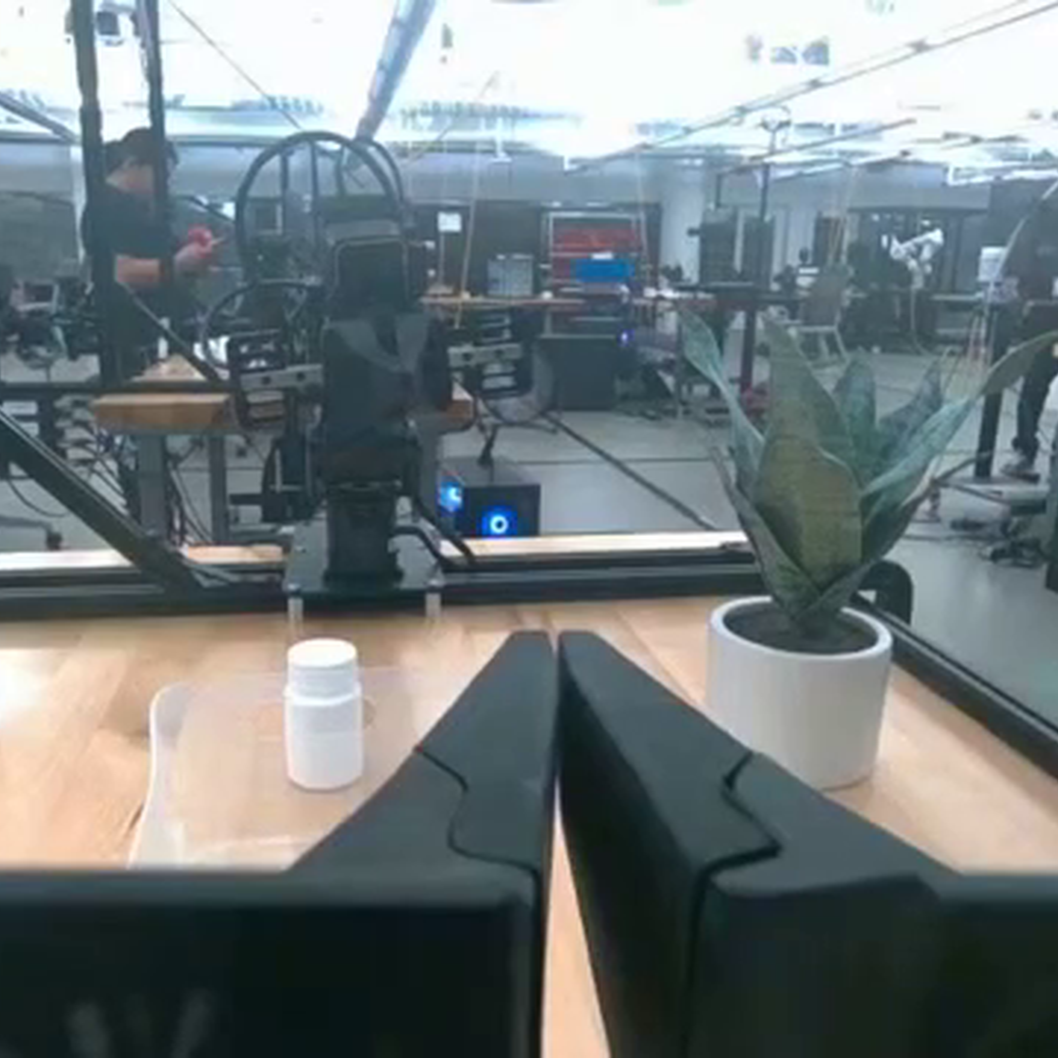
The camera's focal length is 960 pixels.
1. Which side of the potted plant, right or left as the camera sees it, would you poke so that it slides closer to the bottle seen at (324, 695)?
right
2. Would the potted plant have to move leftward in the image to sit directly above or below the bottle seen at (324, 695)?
yes
